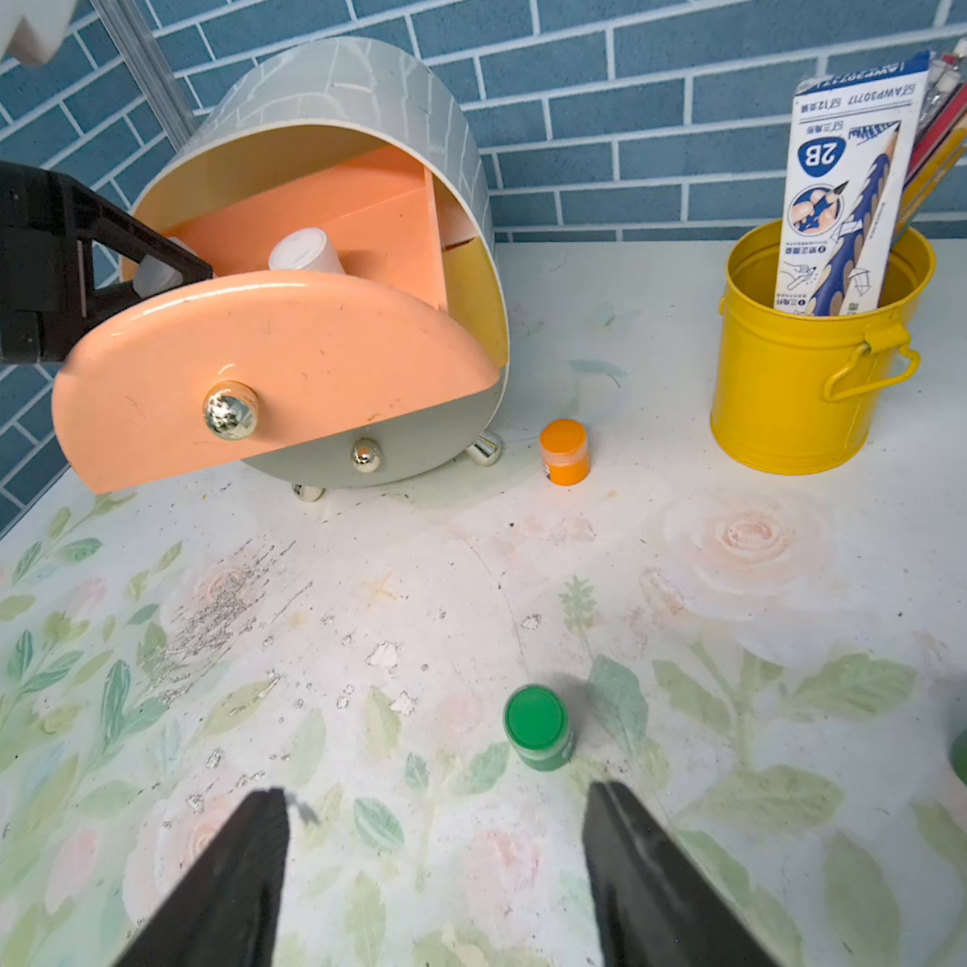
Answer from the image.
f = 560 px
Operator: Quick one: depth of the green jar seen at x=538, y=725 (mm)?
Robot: 287
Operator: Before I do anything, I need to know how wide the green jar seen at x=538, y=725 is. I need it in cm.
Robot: 3.3
